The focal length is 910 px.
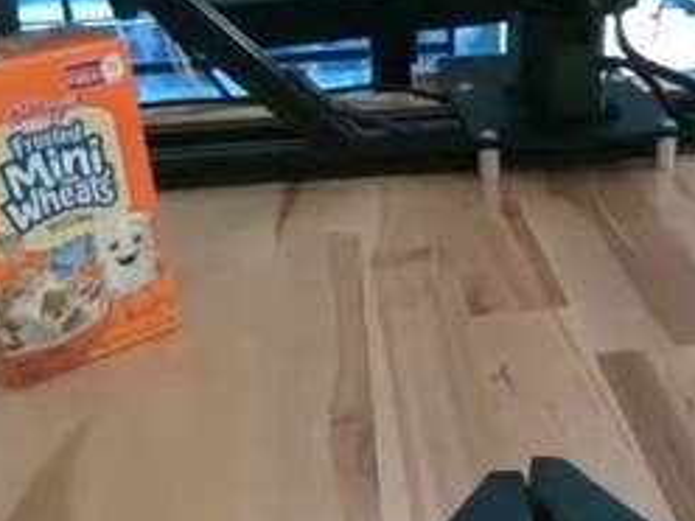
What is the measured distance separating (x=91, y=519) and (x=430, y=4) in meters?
0.67

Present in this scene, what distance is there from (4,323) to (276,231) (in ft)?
0.55

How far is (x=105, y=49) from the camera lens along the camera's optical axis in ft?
1.14

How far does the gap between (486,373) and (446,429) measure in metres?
0.04

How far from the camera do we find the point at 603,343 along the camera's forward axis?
355 millimetres

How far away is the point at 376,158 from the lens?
54.8 cm

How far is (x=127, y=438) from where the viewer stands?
1.060 feet

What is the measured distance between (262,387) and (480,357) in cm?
8.6

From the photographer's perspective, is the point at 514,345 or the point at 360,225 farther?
the point at 360,225

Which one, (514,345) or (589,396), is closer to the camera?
(589,396)

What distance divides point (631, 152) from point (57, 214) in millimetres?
341

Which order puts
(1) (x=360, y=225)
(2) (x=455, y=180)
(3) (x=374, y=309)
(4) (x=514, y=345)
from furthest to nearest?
(2) (x=455, y=180), (1) (x=360, y=225), (3) (x=374, y=309), (4) (x=514, y=345)

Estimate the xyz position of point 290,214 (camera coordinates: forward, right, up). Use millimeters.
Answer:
(507, -30, 24)

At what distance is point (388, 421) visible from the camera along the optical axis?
1.048 feet

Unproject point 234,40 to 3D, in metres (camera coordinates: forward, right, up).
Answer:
(0.519, -0.060, 0.120)

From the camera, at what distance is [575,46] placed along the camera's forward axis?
0.53 meters

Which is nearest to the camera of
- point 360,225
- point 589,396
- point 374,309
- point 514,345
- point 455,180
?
point 589,396

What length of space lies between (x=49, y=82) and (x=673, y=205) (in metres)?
0.32

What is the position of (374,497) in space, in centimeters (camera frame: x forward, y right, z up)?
(28.1, 0.9, -7.5)

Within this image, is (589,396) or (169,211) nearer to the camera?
(589,396)

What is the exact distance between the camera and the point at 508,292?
1.322ft

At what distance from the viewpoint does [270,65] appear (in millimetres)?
526

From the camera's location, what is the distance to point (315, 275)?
434 mm
